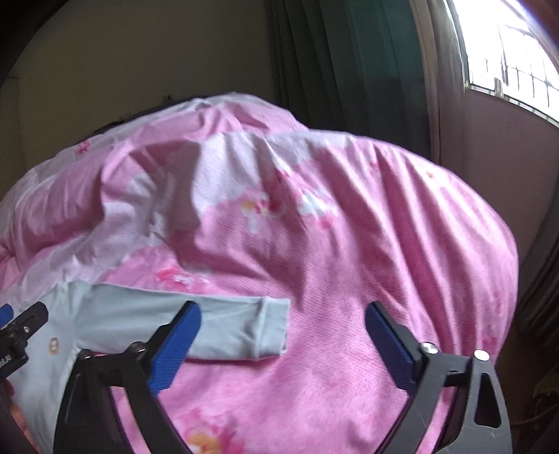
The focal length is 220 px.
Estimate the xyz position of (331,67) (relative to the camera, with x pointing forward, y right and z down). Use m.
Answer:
(1.132, 0.346, -1.225)

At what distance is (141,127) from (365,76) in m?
1.252

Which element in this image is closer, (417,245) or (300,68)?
(417,245)

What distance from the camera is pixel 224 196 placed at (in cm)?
28.7

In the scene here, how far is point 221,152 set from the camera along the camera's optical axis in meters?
0.301

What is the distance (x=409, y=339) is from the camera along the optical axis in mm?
70

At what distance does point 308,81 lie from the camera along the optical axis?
1.421 meters

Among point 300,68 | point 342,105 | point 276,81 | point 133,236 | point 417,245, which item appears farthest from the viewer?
point 276,81

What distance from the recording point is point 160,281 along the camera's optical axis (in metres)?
0.240

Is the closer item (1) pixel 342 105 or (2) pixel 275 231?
(2) pixel 275 231

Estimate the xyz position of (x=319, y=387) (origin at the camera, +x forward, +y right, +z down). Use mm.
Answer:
(155, 32, 128)

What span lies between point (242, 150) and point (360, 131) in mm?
1195

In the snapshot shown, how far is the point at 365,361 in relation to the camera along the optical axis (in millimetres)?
169

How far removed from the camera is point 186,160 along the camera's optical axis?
0.282 m

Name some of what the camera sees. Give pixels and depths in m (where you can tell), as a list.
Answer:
- sleeve (217, 325): 0.206 m
- bright window (507, 52)

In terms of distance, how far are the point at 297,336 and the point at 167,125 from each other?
0.461 m

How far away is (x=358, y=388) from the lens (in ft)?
0.493

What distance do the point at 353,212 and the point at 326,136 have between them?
16.2 cm
